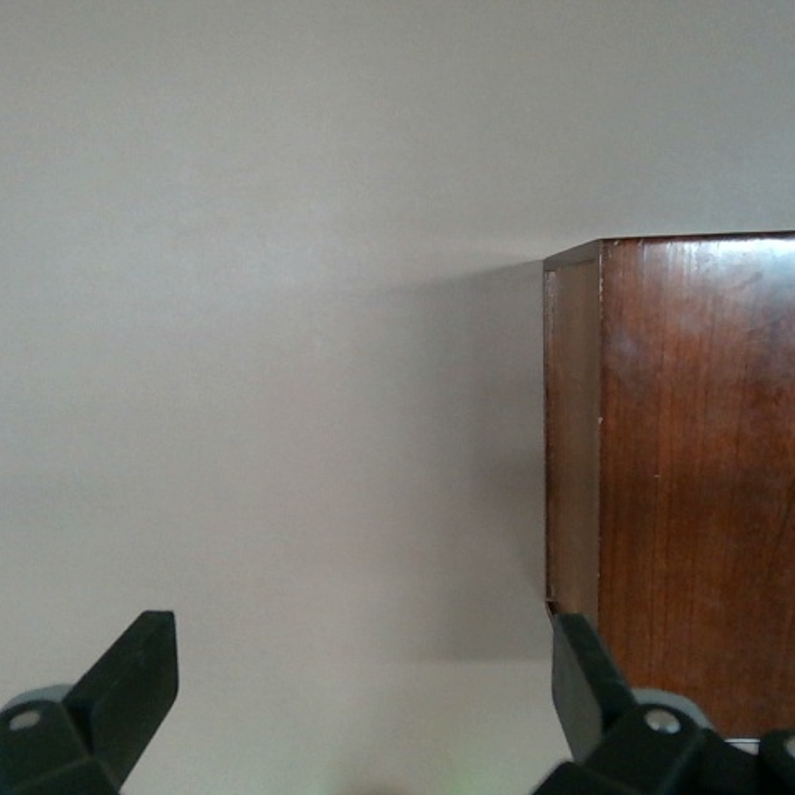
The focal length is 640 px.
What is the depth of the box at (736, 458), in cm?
43.1
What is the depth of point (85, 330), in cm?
63.2
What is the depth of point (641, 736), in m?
0.11
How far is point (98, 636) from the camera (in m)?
0.68
